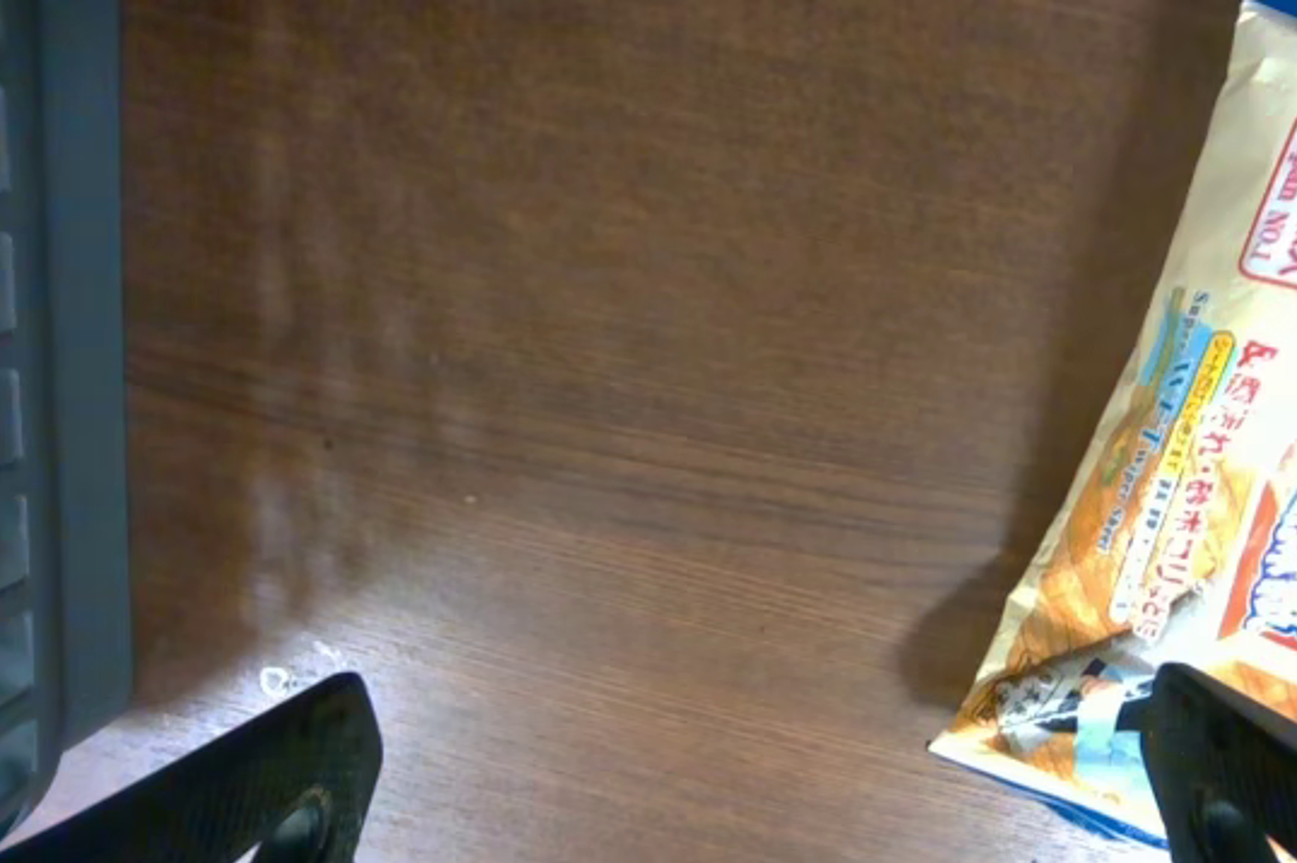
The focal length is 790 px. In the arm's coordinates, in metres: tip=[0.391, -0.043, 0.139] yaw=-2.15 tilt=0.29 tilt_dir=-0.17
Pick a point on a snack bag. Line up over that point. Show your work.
Snack bag: pixel (1290, 538)
Spot straight below the gripper: (822, 458)
Offset right in the picture ~ 0.118 m
Offset up in the picture ~ -0.009 m
Picture right, in the arm's axes = (cos(yaw), sin(yaw)) = (cos(-2.15), sin(-2.15)) = (-0.547, -0.837)
Picture up, in the arm's axes = (-sin(yaw), cos(yaw)) = (0.837, -0.547)
Move = offset right * picture right + offset up * picture up = 0.118 * (-0.547, -0.837) + (-0.009) * (0.837, -0.547) = (-0.072, -0.094) m
Goal = tip + move = (0.391, -0.043) + (-0.072, -0.094) = (0.319, -0.137) m
Length of the move = sqrt((-0.072)**2 + (-0.094)**2) = 0.118 m
Lined up to begin with (within 0.02 m)? 0.118 >= 0.02, so no
